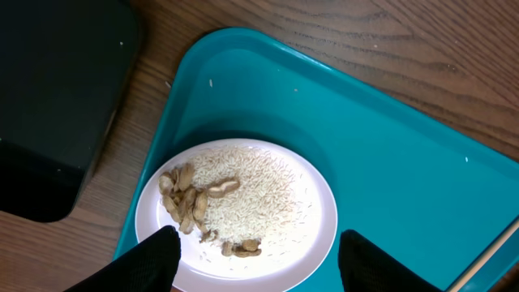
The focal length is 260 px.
Query: Which half of the frame is the worse place to drop a tool that must not touch the part of the teal tray at pixel (424, 186), left or right?
A. left
B. right
Result: B
Query: To lose sight of the teal tray at pixel (424, 186) as quickly as possible by panning, which way should the camera go, left or right?
A. right
B. left
Result: B
